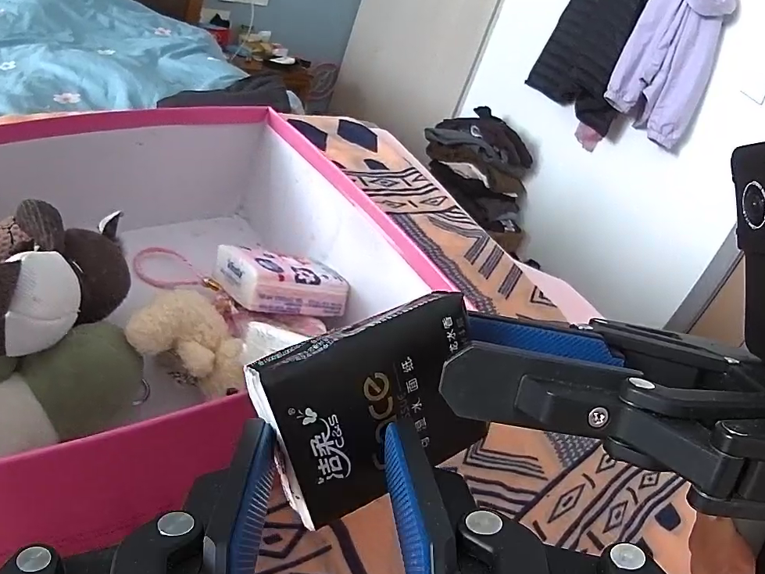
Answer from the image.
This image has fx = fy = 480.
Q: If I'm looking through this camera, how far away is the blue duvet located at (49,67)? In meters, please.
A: 0.893 meters
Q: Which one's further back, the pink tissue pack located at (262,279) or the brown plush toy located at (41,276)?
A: the pink tissue pack
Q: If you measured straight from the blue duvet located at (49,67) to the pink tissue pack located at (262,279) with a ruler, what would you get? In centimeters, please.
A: 105.1 centimeters
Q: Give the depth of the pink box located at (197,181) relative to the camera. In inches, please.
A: 14.4 inches
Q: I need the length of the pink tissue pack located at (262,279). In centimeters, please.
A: 8.7 centimeters
